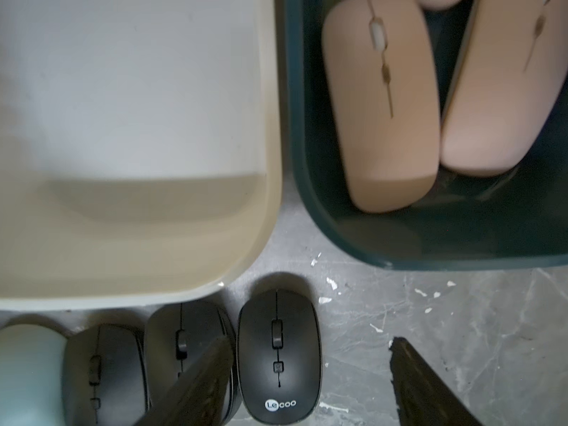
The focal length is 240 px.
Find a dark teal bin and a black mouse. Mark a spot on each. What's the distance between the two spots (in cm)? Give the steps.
Dark teal bin: pixel (548, 215), depth ≈ 14.0 cm
Black mouse: pixel (103, 371), depth ≈ 15.4 cm
Offset across the image ≈ 28.8 cm
Depth offset = 15.4 - 14.0 = 1.4 cm
Distance = √(offset across the image² + depth offset²) = √(28.8² + 1.4²) = 28.8 cm
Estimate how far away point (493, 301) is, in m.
0.191
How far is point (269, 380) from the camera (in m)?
0.156
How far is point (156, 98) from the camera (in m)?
0.145
